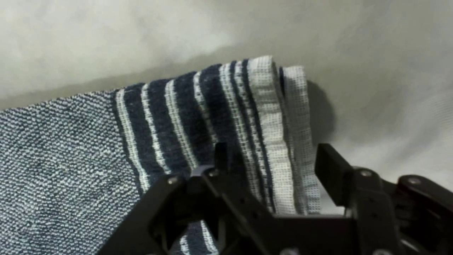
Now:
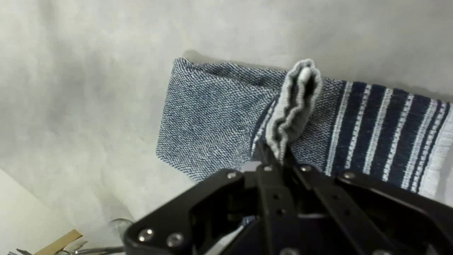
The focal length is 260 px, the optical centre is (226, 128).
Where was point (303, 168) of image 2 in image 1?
on the gripper
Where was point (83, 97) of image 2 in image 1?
out of view
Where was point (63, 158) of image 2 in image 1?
out of view
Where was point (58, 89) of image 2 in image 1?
out of view
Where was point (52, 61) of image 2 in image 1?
out of view
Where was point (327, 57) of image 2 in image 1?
hidden
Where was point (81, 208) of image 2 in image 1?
out of view
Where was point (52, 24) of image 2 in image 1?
out of view
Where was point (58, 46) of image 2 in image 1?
out of view
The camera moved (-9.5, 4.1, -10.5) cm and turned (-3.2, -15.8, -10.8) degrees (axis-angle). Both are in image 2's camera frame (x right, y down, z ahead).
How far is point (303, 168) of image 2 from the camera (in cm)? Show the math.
Match in image 1: it moves with the camera, so can't triangulate
Depth ≈ 12.7 cm
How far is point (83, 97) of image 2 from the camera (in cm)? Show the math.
Match in image 1: out of view, so can't triangulate
Depth ≈ 53.6 cm
